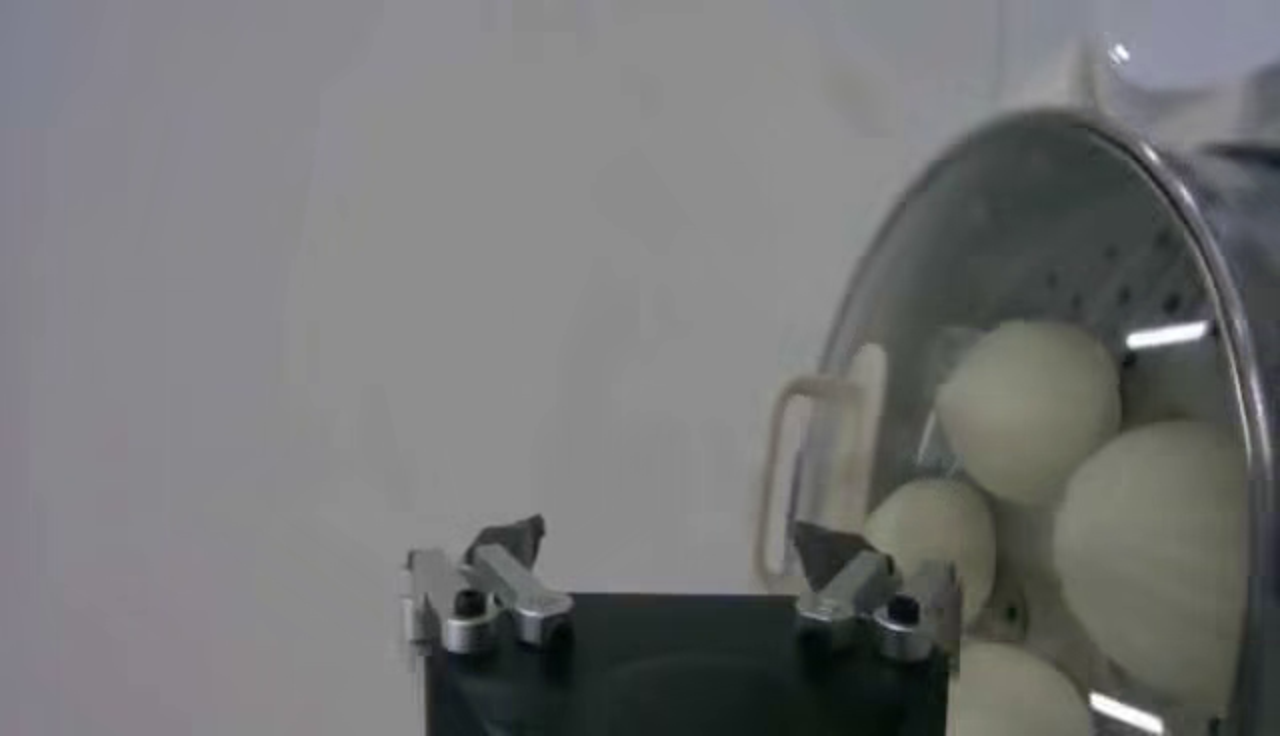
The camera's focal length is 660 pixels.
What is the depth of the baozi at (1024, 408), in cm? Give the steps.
Actual span ≈ 7.2 cm
Opposite edges: (966, 471), (1092, 337)
Span in the image = √((1092 - 966)² + (471 - 337)²) = 184 px
Distance from the camera = focal length · actual span / span in the image = 660 · 7.2 / 184 = 25.8 cm
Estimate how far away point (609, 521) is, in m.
0.616
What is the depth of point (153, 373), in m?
0.591
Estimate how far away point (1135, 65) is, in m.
0.492
